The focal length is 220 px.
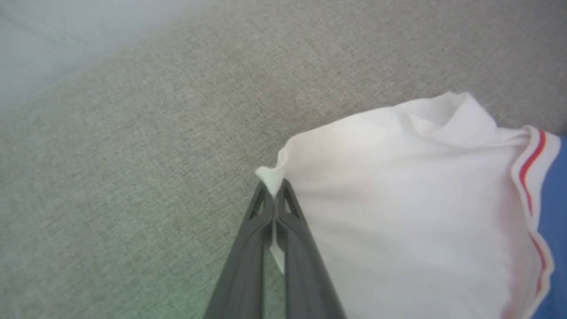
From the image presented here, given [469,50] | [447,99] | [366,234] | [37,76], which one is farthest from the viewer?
[37,76]

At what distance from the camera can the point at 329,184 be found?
0.116 metres

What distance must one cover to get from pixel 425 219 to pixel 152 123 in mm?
157

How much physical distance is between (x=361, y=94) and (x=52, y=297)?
0.631 ft

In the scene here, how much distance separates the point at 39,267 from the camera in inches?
3.86

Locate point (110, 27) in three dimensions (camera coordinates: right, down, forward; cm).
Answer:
(-19.2, -14.1, 23.7)

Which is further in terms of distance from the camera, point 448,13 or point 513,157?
point 448,13

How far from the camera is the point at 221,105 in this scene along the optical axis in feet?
0.434

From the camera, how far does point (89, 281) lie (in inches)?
3.83

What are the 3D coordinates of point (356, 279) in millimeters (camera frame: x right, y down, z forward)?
(35, 59, 101)

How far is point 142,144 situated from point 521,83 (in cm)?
25.1

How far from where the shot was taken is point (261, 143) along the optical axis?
12.3 cm

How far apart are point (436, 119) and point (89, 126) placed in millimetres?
204

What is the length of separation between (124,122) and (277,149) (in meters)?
0.092

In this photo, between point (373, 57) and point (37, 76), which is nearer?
point (373, 57)

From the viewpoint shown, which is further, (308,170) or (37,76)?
(37,76)

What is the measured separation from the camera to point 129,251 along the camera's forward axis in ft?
0.336

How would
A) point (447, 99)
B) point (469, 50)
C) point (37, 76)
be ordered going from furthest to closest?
1. point (37, 76)
2. point (469, 50)
3. point (447, 99)

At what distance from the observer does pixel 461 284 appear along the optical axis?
3.87 inches

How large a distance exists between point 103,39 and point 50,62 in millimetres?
64

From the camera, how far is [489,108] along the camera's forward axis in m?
0.136

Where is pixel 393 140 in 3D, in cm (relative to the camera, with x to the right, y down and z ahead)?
(6.2, -0.7, 12.2)

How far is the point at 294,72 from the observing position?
142 millimetres
